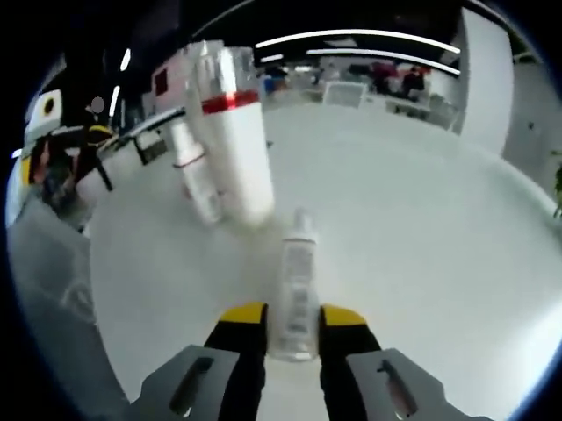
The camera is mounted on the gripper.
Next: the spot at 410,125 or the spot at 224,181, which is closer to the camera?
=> spot at 224,181
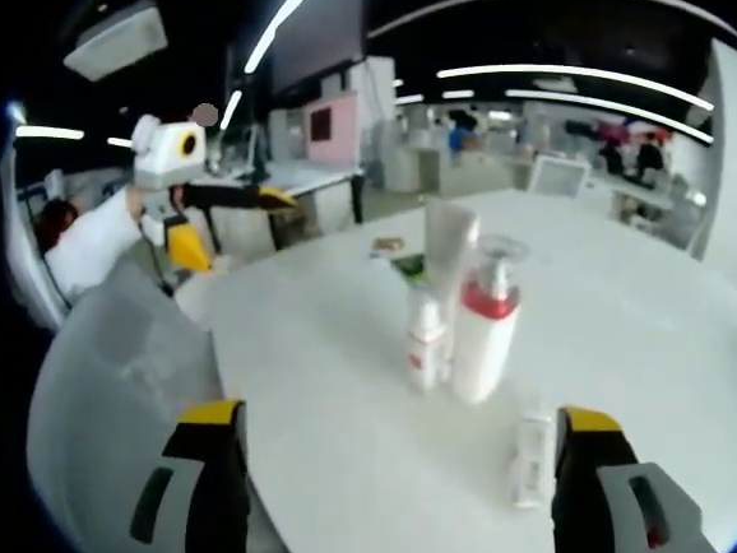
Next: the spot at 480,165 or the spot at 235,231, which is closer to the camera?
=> spot at 235,231
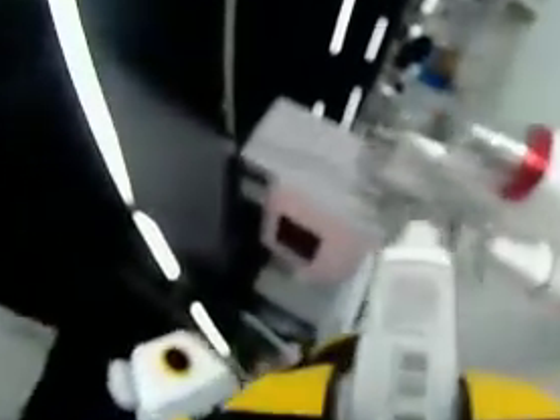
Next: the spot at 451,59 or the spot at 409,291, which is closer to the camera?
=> spot at 409,291
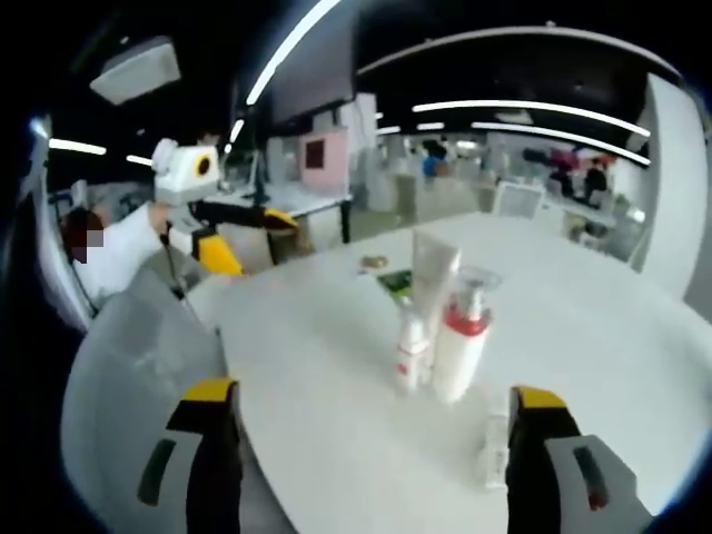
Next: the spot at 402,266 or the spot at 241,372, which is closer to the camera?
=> spot at 241,372
